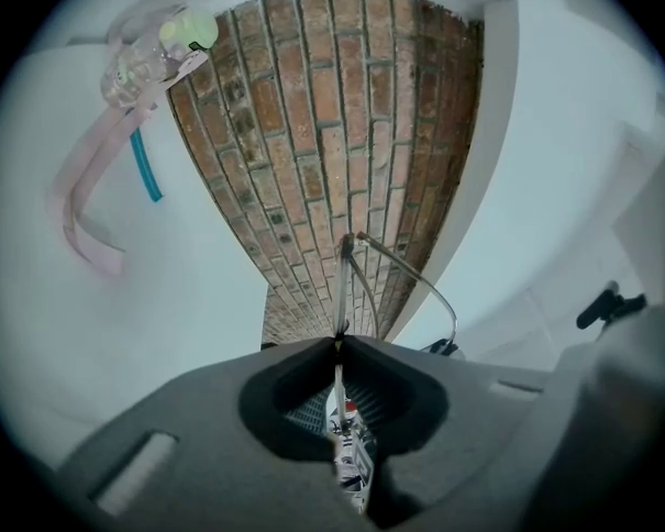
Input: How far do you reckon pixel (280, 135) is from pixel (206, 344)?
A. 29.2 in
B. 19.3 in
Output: B
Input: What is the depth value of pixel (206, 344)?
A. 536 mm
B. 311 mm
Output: B
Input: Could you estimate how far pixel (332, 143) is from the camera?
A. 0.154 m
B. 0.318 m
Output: B
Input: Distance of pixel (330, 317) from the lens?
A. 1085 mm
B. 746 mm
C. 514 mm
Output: A
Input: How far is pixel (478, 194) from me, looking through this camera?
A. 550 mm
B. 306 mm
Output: B
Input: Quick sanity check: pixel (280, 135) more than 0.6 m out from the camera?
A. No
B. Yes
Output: A
